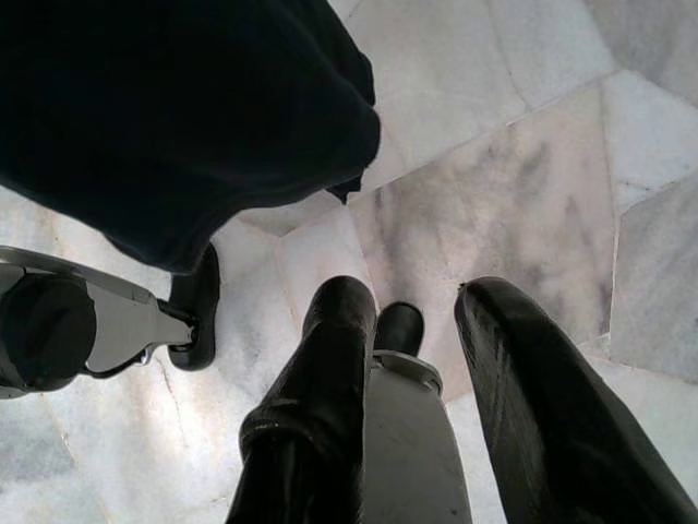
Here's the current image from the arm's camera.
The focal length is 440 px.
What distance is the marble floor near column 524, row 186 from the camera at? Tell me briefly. Looks like 61.5 centimeters.
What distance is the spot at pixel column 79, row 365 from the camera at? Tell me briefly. Looks like 35.4 centimeters.
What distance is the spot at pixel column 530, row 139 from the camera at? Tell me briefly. Looks like 61.6 centimeters.
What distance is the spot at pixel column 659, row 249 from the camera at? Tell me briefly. Looks like 59.7 centimeters.
